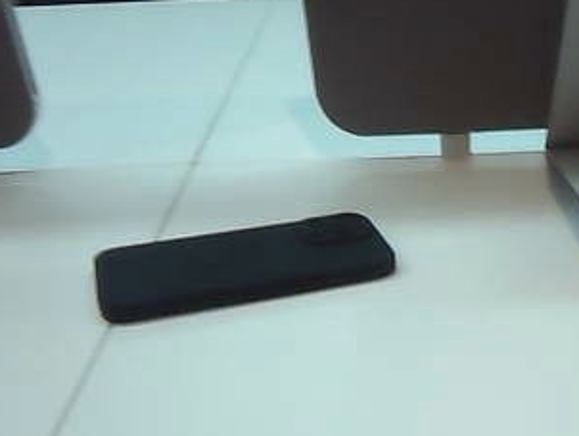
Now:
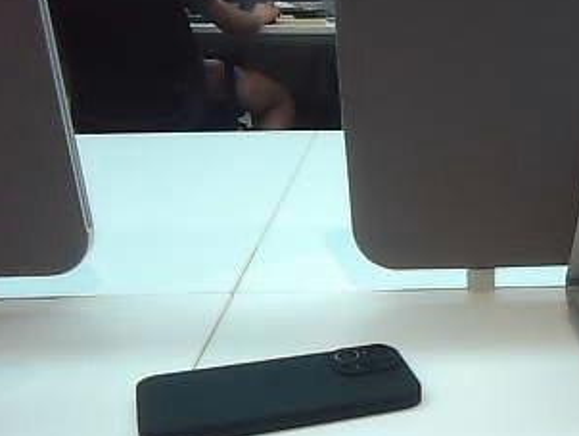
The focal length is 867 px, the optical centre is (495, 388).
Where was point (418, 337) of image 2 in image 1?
[391, 205]
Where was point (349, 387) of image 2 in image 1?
[319, 257]
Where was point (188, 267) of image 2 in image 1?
[145, 140]
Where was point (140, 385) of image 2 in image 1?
[99, 259]
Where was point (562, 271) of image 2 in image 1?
[542, 135]
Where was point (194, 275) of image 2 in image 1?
[152, 148]
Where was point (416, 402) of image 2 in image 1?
[390, 271]
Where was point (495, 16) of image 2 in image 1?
out of view
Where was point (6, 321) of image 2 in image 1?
out of view
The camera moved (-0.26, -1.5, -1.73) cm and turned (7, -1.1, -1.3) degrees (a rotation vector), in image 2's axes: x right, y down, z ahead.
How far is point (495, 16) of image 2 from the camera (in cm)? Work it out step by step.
Same point in image 1: out of view, so can't triangulate
Depth ~ 61.7 cm
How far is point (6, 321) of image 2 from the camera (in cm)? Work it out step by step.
Same point in image 1: out of view, so can't triangulate
Depth ~ 65.1 cm
